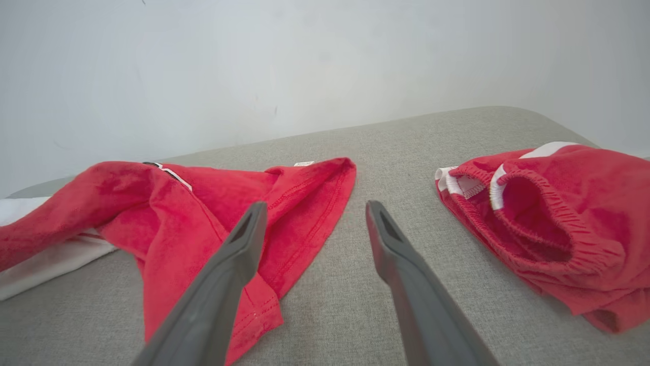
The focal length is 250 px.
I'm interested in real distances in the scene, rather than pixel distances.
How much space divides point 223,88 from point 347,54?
0.259 metres

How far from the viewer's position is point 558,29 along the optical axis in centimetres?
42.8

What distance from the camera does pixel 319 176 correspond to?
0.233 m

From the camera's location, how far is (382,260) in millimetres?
86

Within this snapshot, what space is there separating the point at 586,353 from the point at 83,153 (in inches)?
35.39

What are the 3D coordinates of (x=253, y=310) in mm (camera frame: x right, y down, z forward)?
(-43, 79, 153)

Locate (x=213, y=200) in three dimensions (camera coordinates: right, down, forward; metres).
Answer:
(-0.098, 0.016, 0.222)

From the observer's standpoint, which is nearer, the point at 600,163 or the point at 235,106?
the point at 600,163

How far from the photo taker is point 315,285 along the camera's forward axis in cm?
18.2

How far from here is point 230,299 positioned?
0.070 metres

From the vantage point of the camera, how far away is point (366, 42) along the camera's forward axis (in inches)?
17.95

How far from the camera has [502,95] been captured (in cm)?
50.3

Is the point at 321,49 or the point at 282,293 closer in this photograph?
the point at 282,293

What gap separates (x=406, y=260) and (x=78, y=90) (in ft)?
2.416

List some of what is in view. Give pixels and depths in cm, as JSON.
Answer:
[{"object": "red garment", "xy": [203, 214], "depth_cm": 19.8}]

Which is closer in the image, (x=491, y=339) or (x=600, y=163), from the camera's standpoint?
(x=491, y=339)

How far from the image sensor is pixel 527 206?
161 millimetres

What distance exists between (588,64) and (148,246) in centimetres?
77.3
